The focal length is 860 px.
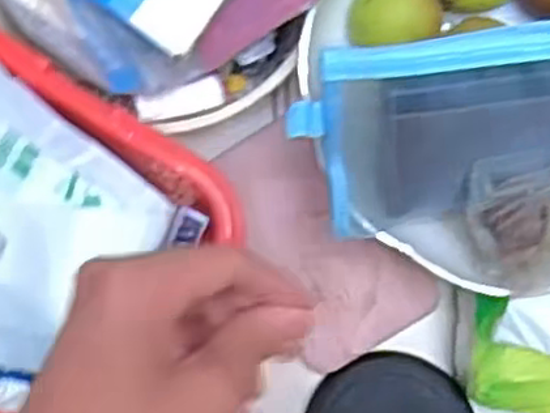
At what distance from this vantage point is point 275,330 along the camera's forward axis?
32.8 cm

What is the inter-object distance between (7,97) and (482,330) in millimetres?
302

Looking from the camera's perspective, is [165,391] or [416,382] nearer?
[165,391]

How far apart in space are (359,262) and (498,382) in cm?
10.5

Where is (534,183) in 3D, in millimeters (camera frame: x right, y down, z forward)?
(134, -13, 456)

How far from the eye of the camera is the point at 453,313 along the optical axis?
56.2 cm

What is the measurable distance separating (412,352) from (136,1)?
283 millimetres

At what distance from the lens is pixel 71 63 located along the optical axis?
0.476 m

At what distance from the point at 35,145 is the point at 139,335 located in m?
0.190

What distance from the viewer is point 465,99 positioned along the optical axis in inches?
16.89

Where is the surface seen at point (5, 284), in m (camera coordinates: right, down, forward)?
(-0.142, 0.041, 0.447)

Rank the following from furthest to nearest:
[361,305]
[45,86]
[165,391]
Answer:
[361,305]
[45,86]
[165,391]

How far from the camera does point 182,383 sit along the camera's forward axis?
289mm

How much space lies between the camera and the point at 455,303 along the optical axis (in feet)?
1.842

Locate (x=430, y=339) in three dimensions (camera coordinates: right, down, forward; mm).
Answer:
(97, 83, 559)

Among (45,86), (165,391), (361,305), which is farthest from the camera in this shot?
(361,305)

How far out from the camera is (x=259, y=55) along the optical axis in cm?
54.2

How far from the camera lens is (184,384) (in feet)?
0.950

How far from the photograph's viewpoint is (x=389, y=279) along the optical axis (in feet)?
1.801

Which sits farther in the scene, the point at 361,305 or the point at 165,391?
the point at 361,305

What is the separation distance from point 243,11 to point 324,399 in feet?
0.839

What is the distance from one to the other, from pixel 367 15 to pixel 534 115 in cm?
11.2
